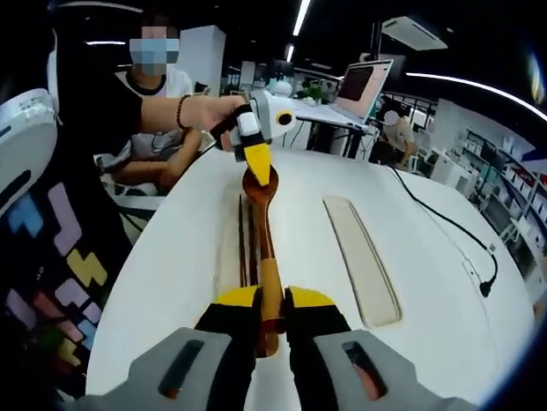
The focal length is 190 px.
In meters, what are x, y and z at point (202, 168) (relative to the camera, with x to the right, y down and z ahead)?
(-0.154, -0.080, 0.374)

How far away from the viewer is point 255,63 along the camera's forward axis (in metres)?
3.716

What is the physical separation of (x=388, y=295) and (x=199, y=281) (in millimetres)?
219

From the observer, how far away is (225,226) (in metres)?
0.244

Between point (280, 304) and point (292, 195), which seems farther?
point (292, 195)

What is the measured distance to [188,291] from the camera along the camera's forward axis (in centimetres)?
15.9

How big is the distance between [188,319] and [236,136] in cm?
22.7

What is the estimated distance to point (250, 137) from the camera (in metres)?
0.228

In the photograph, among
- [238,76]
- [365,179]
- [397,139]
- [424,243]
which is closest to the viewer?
[424,243]

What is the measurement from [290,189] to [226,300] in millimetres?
279

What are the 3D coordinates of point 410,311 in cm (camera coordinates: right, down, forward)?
(16.8, 13.2, 15.4)

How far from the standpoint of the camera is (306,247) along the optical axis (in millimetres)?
234

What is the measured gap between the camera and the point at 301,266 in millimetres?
207

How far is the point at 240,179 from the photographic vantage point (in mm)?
353

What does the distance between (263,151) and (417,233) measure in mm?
327

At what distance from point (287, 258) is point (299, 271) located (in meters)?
0.022

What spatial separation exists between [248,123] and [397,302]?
0.297 metres

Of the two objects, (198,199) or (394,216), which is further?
(394,216)

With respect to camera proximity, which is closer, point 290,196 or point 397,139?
point 290,196

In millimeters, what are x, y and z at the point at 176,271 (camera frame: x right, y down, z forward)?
(-106, 72, 174)

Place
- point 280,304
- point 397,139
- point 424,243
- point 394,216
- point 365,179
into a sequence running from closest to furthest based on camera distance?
point 280,304 → point 424,243 → point 394,216 → point 365,179 → point 397,139

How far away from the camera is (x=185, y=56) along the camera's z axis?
2327 mm

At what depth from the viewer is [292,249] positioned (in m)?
0.228
